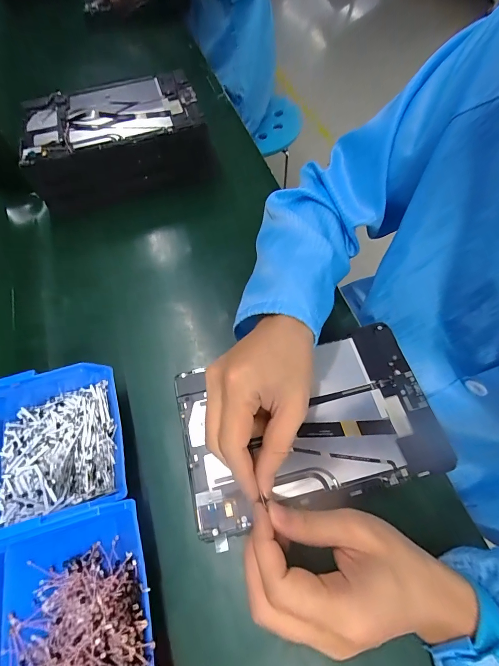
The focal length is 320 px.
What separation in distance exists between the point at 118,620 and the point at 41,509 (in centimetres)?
11.8

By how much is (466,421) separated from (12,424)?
47.8 centimetres

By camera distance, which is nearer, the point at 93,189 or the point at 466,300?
the point at 466,300

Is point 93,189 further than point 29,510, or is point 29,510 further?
point 93,189

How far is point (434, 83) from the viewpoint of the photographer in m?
0.265

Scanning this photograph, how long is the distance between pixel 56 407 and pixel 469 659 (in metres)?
0.372

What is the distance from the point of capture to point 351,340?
36.1 centimetres

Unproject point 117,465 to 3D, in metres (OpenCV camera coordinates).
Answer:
(-0.122, 0.121, 0.301)

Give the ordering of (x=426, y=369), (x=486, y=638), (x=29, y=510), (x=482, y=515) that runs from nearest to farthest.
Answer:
(x=486, y=638) → (x=29, y=510) → (x=482, y=515) → (x=426, y=369)

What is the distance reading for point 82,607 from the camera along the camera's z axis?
0.832 feet

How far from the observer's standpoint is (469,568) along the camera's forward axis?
255 mm

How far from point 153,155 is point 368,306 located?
0.346 m

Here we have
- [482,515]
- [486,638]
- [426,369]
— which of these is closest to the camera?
[486,638]

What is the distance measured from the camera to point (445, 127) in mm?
250

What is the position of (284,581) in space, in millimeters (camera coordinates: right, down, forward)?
(20, 145, 197)

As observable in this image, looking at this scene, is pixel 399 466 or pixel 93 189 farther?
pixel 93 189

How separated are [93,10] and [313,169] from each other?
78.7 cm

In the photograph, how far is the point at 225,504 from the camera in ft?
0.974

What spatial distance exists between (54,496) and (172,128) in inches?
17.09

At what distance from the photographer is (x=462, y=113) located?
23.7 cm

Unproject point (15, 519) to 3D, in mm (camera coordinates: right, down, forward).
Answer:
(-207, 164, 290)

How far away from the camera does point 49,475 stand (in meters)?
0.299

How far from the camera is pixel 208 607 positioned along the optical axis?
11.40 inches
